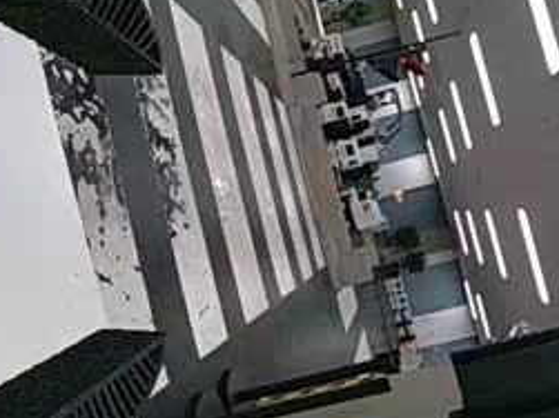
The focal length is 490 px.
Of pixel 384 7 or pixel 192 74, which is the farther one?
pixel 384 7

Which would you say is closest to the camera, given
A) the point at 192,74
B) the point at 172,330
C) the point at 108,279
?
the point at 108,279

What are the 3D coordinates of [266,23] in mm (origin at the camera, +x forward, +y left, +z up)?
(6678, 170, 2563)

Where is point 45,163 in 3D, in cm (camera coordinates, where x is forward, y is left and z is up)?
(59.1, 26.5, 5.3)

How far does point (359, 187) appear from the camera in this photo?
9.536 metres

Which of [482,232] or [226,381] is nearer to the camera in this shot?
[226,381]

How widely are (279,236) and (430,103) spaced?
27.709 ft

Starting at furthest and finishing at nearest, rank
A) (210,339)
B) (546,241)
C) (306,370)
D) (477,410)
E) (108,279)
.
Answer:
(546,241) → (306,370) → (210,339) → (108,279) → (477,410)

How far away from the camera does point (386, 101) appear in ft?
40.142

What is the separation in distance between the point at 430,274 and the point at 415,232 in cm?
143.3

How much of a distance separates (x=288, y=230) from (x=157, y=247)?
263.1 centimetres

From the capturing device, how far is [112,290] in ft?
6.395

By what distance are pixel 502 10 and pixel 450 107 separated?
443.1 centimetres

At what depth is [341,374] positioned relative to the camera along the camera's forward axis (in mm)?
2562

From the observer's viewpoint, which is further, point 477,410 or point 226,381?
point 226,381

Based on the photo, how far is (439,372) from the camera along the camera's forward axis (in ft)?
8.961

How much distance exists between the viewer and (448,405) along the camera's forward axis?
2316 mm

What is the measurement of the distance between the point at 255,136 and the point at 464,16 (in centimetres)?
378.3

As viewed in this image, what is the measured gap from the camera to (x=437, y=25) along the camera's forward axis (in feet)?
26.986

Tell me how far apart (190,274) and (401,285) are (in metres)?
13.056

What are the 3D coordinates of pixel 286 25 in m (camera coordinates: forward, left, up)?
(7.802, -0.122, 2.973)

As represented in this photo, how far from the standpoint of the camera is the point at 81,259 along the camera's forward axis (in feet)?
1.987

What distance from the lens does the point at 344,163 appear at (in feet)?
30.857
